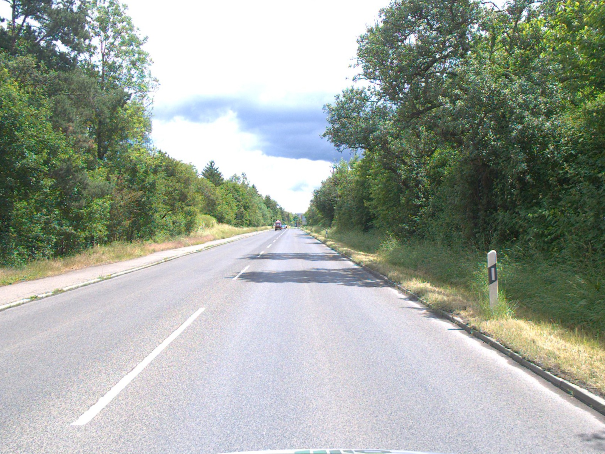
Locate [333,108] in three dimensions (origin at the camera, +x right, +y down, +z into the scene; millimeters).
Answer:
(1613, -5900, 31706)

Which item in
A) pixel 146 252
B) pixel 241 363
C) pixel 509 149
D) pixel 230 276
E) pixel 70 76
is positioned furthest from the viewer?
pixel 146 252

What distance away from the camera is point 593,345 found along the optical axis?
7.67 metres

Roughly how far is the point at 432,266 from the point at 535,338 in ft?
39.7

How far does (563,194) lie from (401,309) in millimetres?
6858

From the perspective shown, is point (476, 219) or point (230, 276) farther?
point (476, 219)

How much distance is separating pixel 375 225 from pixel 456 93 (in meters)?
33.2

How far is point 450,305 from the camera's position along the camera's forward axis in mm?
10901

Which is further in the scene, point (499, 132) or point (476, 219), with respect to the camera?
point (476, 219)

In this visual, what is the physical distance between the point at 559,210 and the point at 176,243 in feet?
102

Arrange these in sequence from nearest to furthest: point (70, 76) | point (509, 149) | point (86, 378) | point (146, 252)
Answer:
point (86, 378)
point (509, 149)
point (70, 76)
point (146, 252)

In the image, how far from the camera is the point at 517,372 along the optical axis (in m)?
6.41

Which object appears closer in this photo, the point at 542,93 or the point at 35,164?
the point at 542,93

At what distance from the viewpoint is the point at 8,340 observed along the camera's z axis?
28.8 ft

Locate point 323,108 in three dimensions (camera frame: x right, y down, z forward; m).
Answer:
(1.11, -5.96, 32.06)

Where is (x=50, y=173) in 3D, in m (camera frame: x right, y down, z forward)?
(-8.25, -1.68, 20.12)

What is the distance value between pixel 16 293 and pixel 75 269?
25.2 feet

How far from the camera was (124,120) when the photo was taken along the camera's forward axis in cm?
3513

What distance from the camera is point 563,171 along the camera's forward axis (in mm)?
15337

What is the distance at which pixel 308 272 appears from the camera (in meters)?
19.9

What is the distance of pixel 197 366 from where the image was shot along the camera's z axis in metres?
6.66

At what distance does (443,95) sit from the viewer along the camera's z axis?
17.8 m

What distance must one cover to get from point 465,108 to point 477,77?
2.74ft
